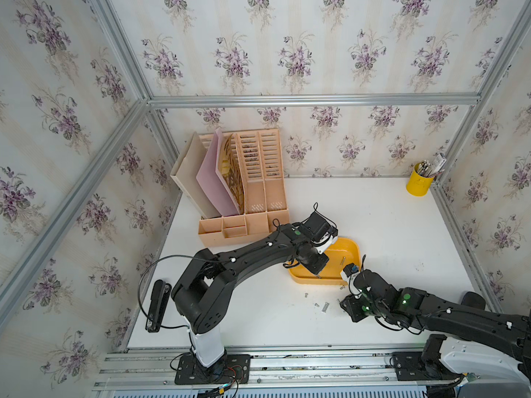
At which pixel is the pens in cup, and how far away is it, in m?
(432, 170), 1.092 m
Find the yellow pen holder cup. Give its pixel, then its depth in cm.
(418, 184), 111.5 cm
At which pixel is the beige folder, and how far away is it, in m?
(186, 171), 0.848 m
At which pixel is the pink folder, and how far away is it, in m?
(217, 193), 0.951 m
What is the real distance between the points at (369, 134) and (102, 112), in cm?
92.3
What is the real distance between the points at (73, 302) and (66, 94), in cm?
51.5
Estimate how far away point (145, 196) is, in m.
0.963
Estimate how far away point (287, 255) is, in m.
0.605
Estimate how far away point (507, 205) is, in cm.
89.5
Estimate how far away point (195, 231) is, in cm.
93.9
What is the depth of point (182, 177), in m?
0.830
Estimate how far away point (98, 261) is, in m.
0.763
